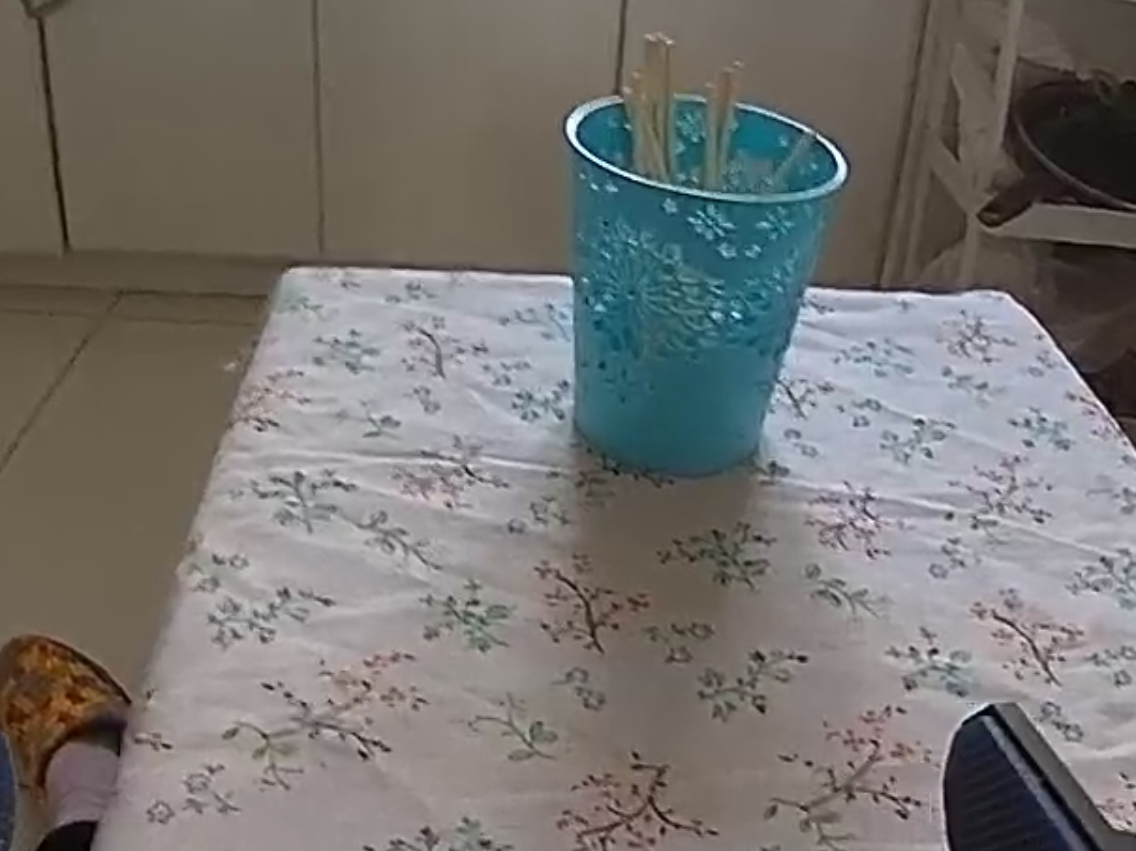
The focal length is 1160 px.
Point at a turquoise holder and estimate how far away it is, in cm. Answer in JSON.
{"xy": [699, 309], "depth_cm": 50.8}
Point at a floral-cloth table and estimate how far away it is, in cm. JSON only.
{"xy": [671, 788], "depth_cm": 40.0}
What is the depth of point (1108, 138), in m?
1.167
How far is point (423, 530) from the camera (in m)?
0.522
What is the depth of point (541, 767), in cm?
40.8
